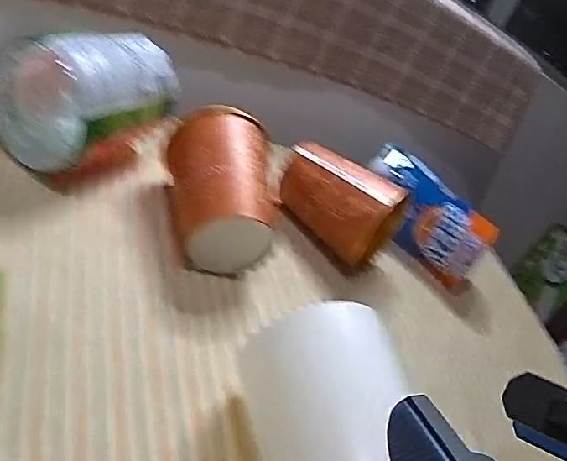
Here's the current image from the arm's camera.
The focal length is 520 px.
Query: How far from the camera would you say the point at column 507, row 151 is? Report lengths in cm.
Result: 66.3cm
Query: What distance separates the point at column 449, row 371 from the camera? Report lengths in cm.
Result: 35.2cm
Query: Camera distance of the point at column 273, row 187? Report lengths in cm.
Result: 42.2cm
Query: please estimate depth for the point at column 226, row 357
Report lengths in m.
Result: 0.261m
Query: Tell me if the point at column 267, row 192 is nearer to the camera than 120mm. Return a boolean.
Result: false
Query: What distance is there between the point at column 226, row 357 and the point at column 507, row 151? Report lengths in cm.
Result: 55.7cm
